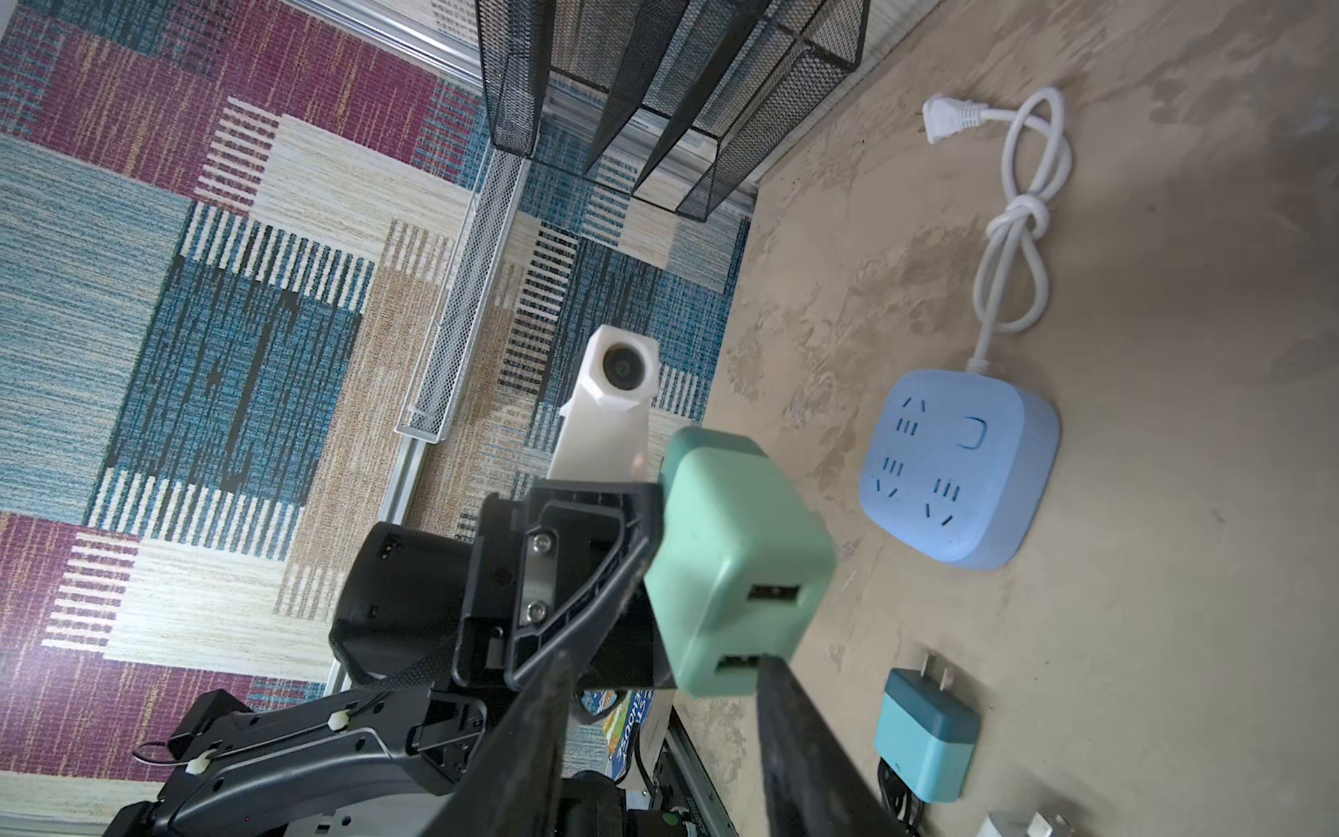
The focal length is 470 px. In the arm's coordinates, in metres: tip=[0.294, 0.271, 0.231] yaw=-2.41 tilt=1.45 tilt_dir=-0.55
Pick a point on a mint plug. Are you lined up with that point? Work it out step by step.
Mint plug: pixel (731, 566)
Where the gripper would land, going straight down: (690, 687)
Gap right in the image ≈ 0.025 m
Gap up in the image ≈ 0.013 m
Image right, in the arm's axes = (cos(yaw), sin(yaw)) = (cos(-2.41), sin(-2.41)) = (-0.744, -0.668)
Image up, in the arm's axes = (-sin(yaw), cos(yaw)) = (0.668, -0.744)
Move = gap right × image right + gap up × image up = 0.025 × (-0.744, -0.668) + 0.013 × (0.668, -0.744) = (-0.010, -0.026) m
Goal = tip + move = (0.294, 0.271) + (-0.010, -0.026) = (0.284, 0.245) m
Length of the move = √((-0.010)² + (-0.026)²) = 0.028 m
Lined up (within 0.02 m)? 0.028 ≥ 0.02, so no
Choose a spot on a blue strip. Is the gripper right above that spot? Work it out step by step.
Blue strip: pixel (956, 471)
Where the gripper would land, going straight down: (690, 687)
Gap right in the image ≈ -0.029 m (measured in the arm's xy plane; from this camera angle, the point appears right of the landing spot)
Gap up in the image ≈ 0.132 m
Image right, in the arm's axes = (cos(yaw), sin(yaw)) = (cos(-2.41), sin(-2.41)) = (-0.744, -0.668)
Image up, in the arm's axes = (-sin(yaw), cos(yaw)) = (0.668, -0.744)
Move = gap right × image right + gap up × image up = -0.029 × (-0.744, -0.668) + 0.132 × (0.668, -0.744) = (0.110, -0.079) m
Goal = tip + move = (0.294, 0.271) + (0.110, -0.079) = (0.404, 0.192) m
Length of the move = √(0.110² + (-0.079)²) = 0.135 m
Lined up (within 0.02 m)? 0.135 ≥ 0.02, so no
